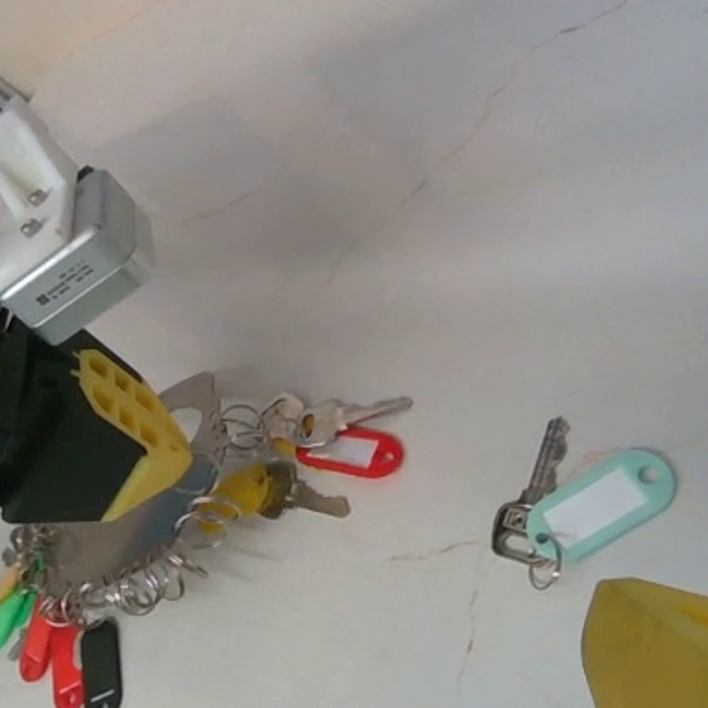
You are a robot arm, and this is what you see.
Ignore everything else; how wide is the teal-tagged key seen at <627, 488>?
0.9 inches
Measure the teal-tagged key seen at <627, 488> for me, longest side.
It measures roughly 1.9 inches.
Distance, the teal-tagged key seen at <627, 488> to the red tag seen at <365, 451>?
About 4.1 inches, straight-line.
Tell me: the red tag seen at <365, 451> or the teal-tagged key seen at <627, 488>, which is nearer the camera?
That's the teal-tagged key.
